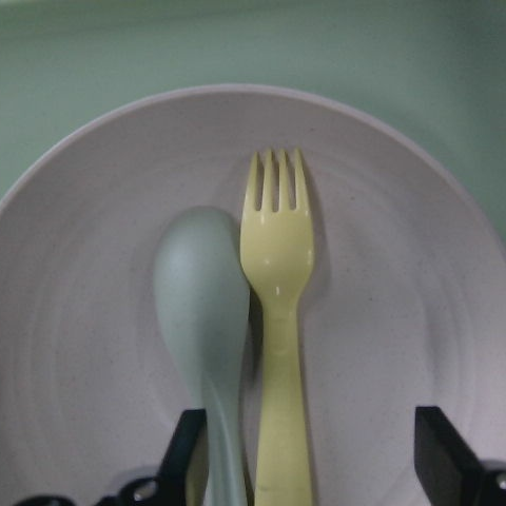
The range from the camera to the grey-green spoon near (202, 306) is 0.170 meters.
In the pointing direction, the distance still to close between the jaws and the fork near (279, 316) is 0.021 meters.
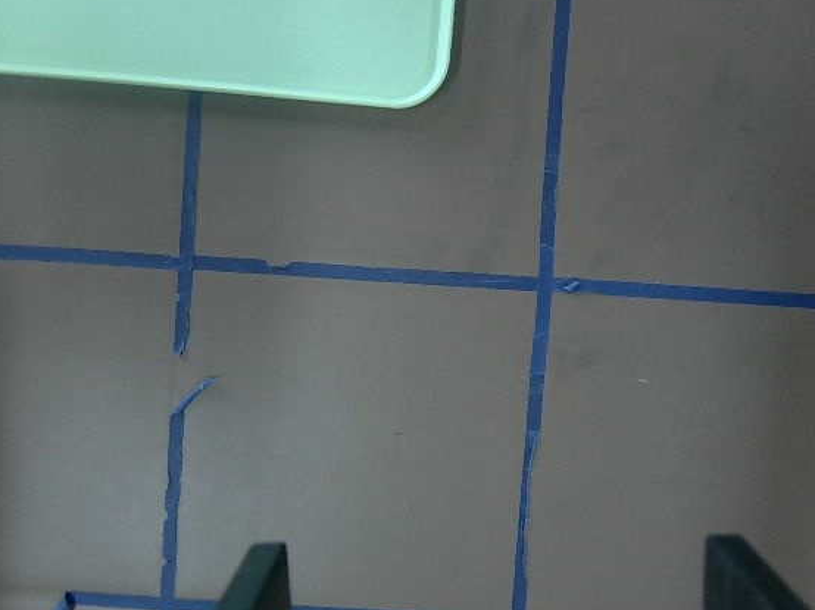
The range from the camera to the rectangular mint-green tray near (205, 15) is 0.452 meters.
